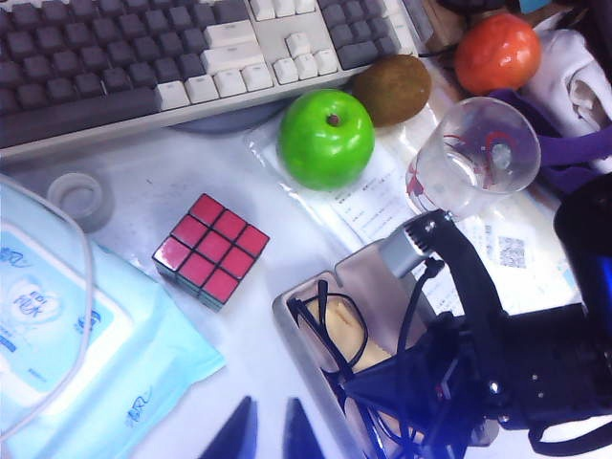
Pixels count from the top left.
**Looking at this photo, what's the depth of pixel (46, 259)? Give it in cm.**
28.1 centimeters.

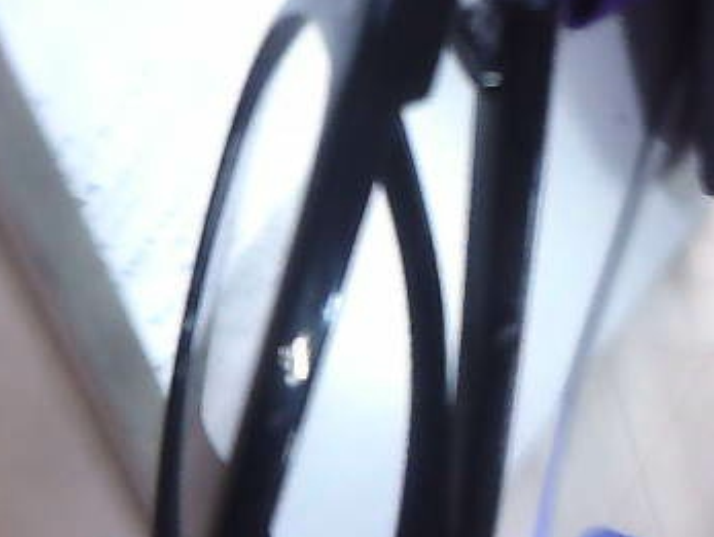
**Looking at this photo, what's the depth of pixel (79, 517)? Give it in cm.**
17.2 centimeters.

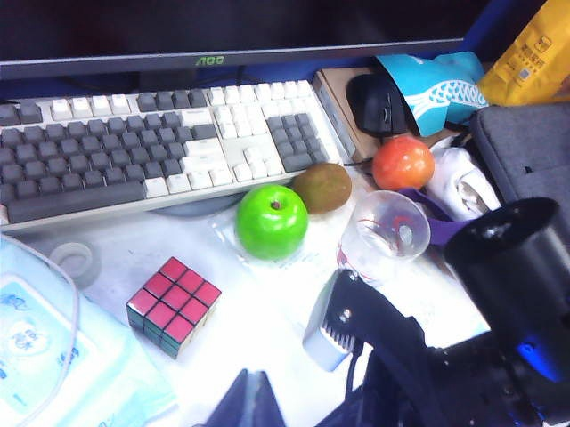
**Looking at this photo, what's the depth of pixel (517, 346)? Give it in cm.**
20.9 centimeters.

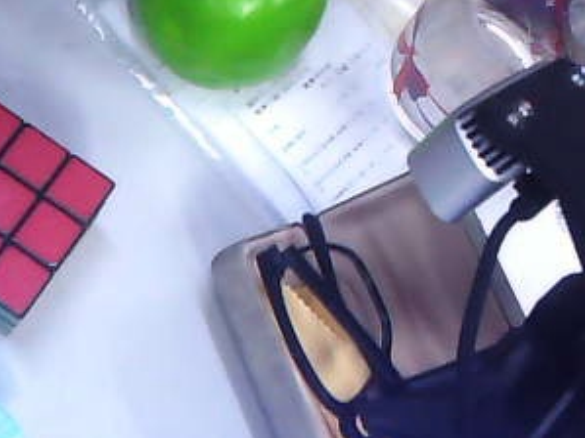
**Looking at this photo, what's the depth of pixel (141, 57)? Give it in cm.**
37.8 centimeters.

